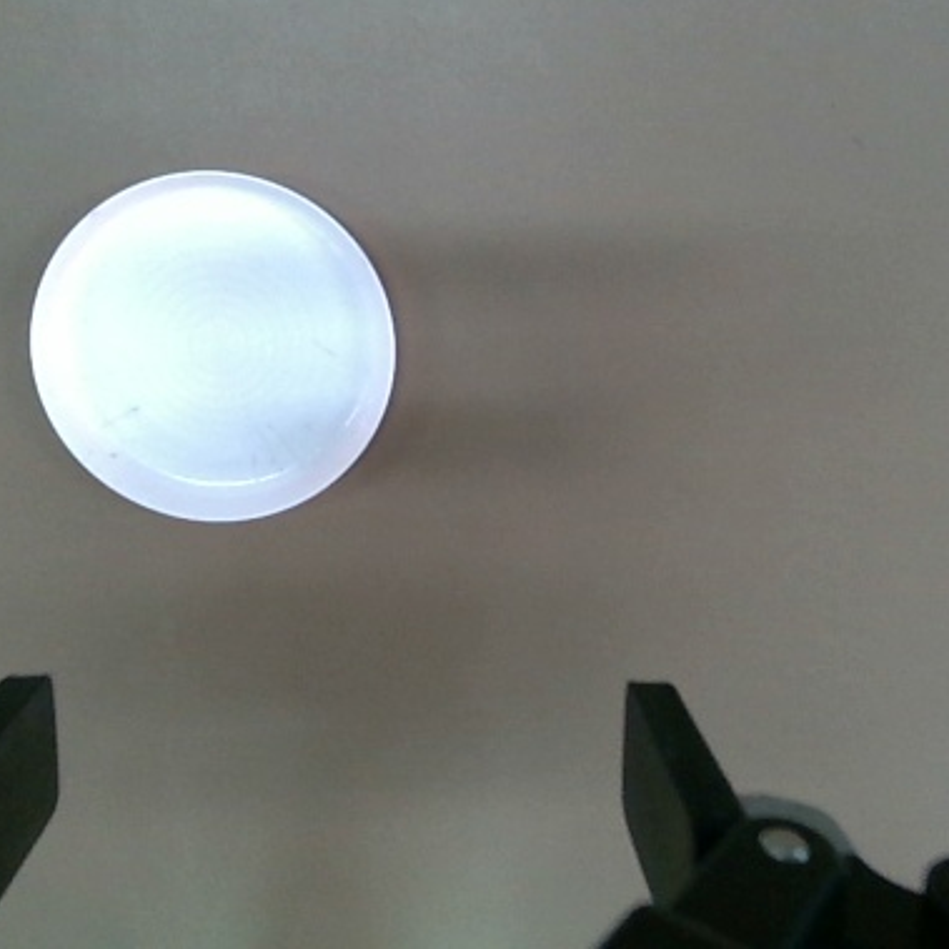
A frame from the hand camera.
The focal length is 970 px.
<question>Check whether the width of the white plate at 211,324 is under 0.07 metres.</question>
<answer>no</answer>
